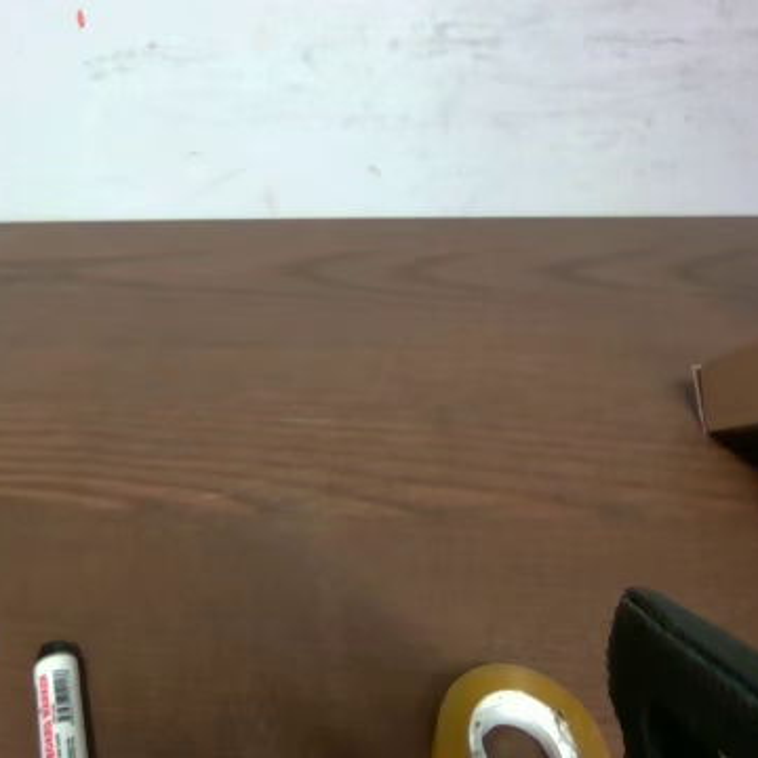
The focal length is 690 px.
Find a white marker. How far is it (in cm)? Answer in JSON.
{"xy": [57, 674], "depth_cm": 25.0}
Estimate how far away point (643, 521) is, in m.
0.315
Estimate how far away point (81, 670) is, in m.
0.260
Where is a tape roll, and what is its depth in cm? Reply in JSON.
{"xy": [506, 706], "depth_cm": 22.9}
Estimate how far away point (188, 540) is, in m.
0.318
